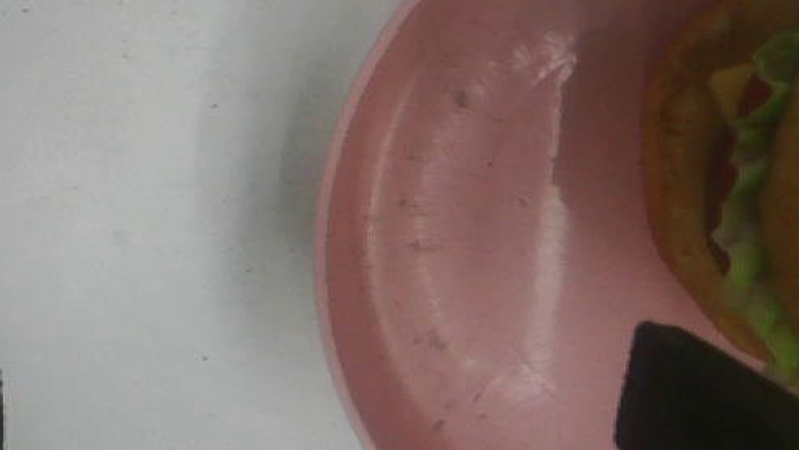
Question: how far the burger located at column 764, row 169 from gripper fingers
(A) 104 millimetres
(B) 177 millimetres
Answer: (A) 104 millimetres

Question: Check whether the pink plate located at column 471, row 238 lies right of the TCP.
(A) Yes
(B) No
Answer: (A) Yes

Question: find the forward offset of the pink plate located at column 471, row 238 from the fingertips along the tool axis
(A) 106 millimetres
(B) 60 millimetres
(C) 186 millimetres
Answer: (A) 106 millimetres

